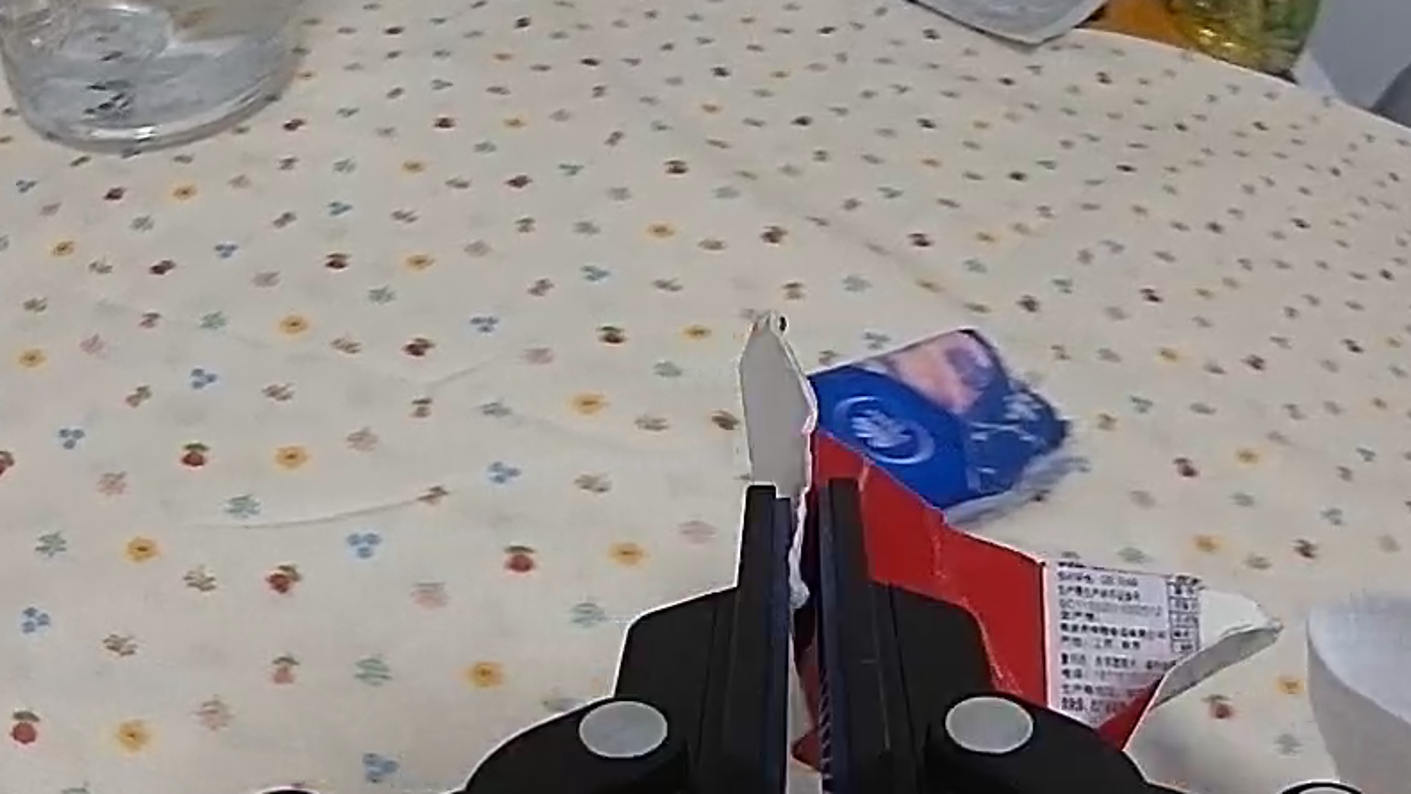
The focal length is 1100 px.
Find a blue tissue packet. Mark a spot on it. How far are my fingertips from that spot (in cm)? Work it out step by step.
Where the fingertips would meet: pixel (787, 524), depth ≈ 13.1 cm
Blue tissue packet: pixel (933, 413), depth ≈ 29.1 cm
Ahead = object depth − fingertip depth = 29.1 − 13.1 = 16.0 cm
Right of the fingertips ≈ 3.9 cm
Down from the fingertips ≈ 1.2 cm
Total distance = √(ahead² + right² + down²) = √(16.0² + 3.9² + 1.2²) = 16.5 cm
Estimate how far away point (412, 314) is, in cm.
30.7
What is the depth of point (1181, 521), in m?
0.299
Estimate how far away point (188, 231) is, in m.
0.314
